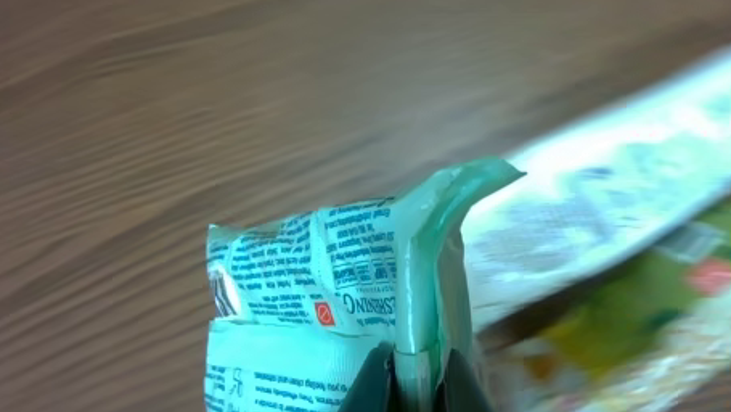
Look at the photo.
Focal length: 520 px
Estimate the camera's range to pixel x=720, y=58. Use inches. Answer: 8 in.
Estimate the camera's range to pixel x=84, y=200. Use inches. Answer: 12 in.
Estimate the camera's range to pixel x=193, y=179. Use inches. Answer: 11 in.
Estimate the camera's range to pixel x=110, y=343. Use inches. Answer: 12 in.
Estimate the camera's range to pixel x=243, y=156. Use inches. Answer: 11 in.
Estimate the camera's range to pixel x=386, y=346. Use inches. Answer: 4 in.
